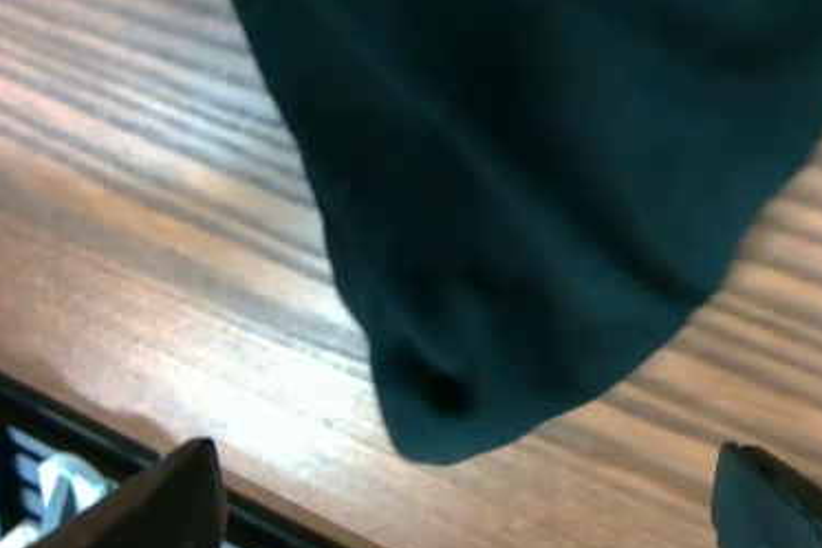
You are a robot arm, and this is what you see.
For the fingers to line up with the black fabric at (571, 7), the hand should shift 2 centimetres to the right.
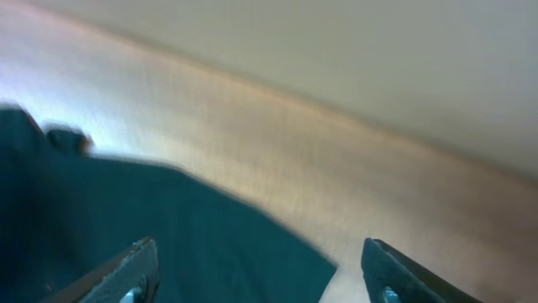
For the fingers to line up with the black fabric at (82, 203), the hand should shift 22 centimetres to the left.
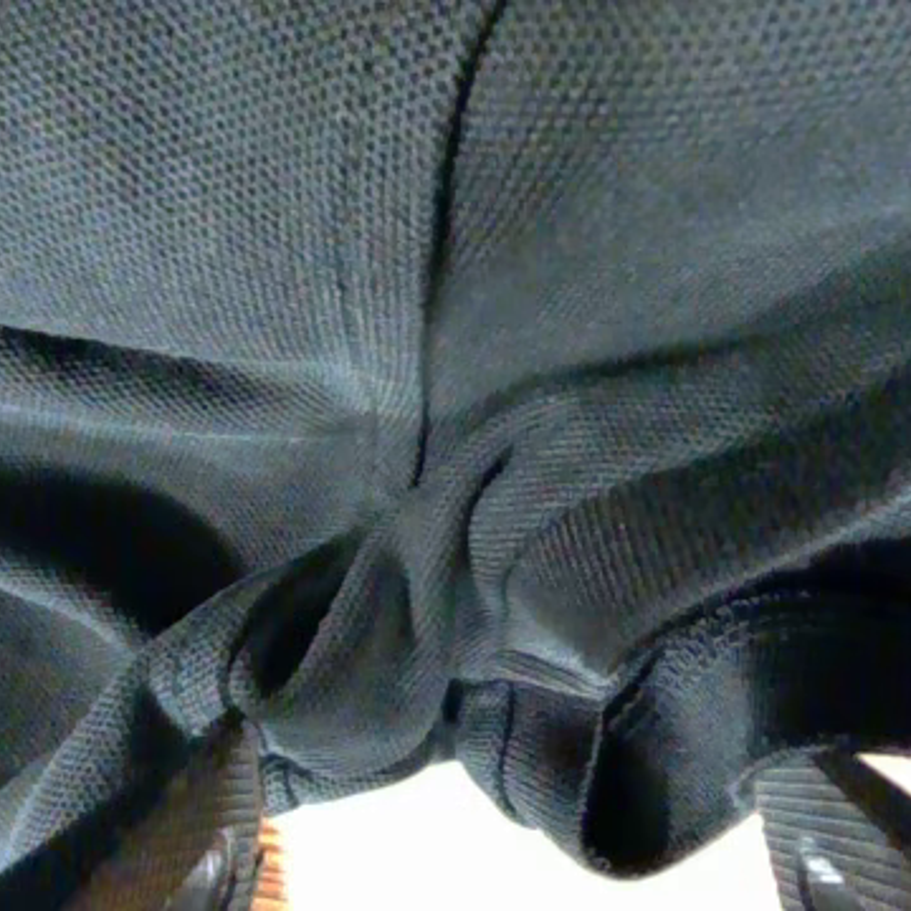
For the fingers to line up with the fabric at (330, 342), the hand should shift 2 centimetres to the left.
